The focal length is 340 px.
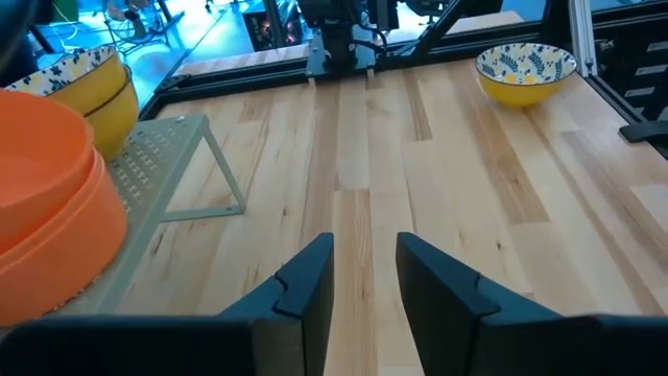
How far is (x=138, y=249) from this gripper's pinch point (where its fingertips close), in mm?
182

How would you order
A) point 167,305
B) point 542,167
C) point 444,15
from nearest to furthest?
point 167,305 → point 542,167 → point 444,15

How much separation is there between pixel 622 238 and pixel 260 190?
387mm

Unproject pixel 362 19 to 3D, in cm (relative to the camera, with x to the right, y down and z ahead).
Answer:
(4.7, -31.1, 60.8)

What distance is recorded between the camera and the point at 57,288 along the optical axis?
17.7 centimetres

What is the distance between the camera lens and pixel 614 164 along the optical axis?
36.7cm

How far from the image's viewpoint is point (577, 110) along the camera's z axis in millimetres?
441

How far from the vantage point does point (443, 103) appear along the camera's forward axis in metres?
0.51

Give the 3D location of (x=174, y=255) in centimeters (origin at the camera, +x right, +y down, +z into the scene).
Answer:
(-18.6, 7.3, 38.7)

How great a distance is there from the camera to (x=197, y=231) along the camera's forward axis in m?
0.41

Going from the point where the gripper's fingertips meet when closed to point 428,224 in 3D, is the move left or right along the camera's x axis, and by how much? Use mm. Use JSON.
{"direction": "right", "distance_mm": 87}

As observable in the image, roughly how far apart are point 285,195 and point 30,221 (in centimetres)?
28.3

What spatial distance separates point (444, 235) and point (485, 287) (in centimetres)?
28.5

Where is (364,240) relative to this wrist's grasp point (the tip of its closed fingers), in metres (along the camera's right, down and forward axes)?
(0.019, 0.032, 0.245)

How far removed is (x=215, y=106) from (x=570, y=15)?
0.61 metres

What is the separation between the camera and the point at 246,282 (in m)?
0.34

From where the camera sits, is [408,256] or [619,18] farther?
[619,18]

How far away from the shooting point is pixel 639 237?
11.91 inches

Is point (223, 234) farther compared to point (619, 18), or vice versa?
point (619, 18)

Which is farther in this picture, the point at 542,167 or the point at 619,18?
the point at 619,18

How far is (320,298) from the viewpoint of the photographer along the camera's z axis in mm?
77

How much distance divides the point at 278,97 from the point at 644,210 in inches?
20.89

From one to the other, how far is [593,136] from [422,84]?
25.3 cm

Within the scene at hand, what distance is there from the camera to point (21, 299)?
0.539 ft

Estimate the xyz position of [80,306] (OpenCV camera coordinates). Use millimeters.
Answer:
(-143, 65, 188)

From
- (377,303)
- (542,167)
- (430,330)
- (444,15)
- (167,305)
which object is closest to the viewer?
(430,330)

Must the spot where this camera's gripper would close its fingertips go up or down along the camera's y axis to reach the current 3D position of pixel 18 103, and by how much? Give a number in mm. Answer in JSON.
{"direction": "up", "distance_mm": 72}
